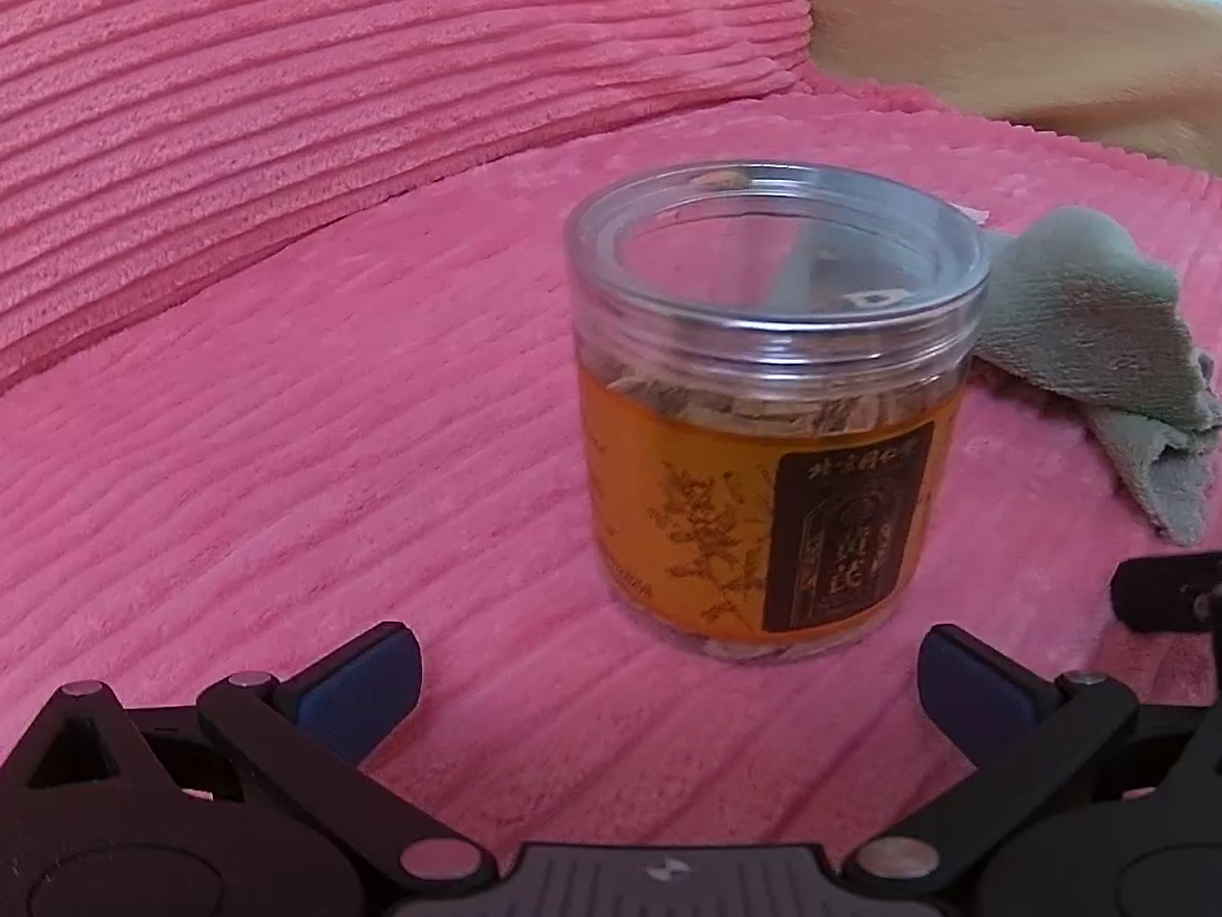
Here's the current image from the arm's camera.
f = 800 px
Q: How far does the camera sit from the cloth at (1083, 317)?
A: About 21.4 cm
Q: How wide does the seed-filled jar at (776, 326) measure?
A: About 7.6 cm
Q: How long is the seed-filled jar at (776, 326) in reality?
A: About 11.5 cm
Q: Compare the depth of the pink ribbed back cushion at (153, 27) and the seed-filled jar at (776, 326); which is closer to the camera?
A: The seed-filled jar
